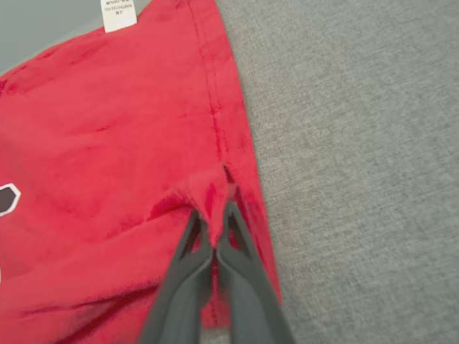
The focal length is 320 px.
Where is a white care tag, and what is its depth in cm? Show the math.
Position in the image: (118, 4)
Edges: (102, 16), (134, 8)
Apparent size = √((134 − 102)² + (16 − 8)²) = 33 px
Real size ≈ 2.6 cm
Depth = focal length × real size / apparent size = 320 × 2.6 / 33 = 25.2 cm
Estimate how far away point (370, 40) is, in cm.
15.1
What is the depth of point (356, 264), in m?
0.11
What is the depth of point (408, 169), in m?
0.12
